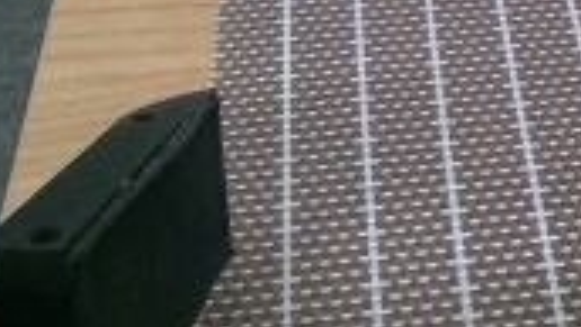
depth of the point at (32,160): 13.2 centimeters.
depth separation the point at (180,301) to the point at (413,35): 4.2 centimeters.
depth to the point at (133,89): 13.4 centimeters.
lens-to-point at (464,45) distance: 12.5 centimeters.
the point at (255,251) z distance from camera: 11.6 centimeters.
